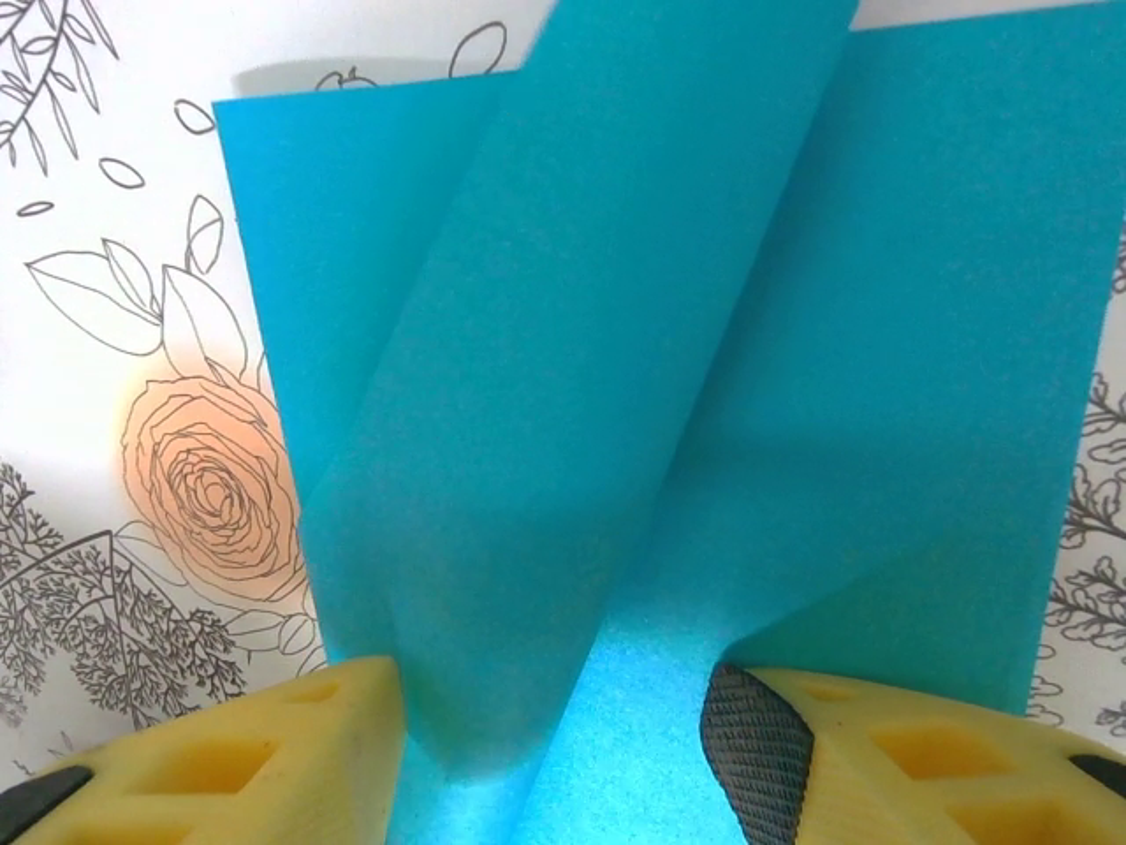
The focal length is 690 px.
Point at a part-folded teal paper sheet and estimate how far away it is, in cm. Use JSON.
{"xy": [681, 333], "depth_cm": 7.1}
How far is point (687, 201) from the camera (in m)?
0.07
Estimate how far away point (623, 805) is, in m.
0.10
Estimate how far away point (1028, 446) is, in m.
0.07
